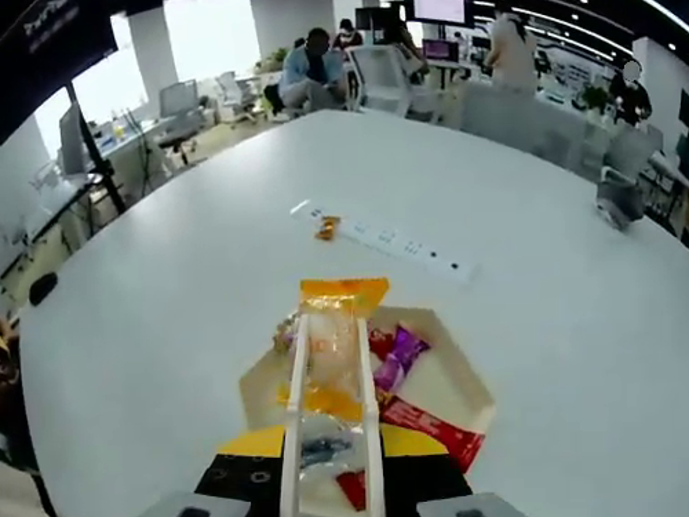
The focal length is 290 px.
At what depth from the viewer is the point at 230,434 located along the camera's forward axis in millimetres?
217

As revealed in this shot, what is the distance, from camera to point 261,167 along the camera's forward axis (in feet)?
2.104

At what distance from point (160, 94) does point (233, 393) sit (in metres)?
3.196

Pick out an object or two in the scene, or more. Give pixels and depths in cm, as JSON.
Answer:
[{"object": "container", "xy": [459, 378], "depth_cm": 23.2}, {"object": "wrapped snack", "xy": [331, 350], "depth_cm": 12.3}, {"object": "power strip", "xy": [390, 240], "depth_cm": 40.5}]

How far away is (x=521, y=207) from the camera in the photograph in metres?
0.467

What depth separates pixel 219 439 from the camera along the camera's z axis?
0.213 m

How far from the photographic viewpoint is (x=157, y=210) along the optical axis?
0.559 m

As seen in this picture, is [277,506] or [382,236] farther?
[382,236]

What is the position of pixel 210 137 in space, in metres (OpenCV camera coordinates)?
(-1.910, -1.817, 3.666)

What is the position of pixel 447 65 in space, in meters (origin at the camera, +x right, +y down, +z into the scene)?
(0.914, -1.745, 2.070)

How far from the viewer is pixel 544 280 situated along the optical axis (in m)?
0.332

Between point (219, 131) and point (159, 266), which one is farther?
point (219, 131)

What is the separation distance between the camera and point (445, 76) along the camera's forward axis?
2242 millimetres

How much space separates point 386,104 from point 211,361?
198.1 cm

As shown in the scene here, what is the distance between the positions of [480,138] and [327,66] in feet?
6.801

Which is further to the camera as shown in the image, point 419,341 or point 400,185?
point 400,185

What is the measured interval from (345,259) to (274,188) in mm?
262

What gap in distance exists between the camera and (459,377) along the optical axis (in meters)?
0.232
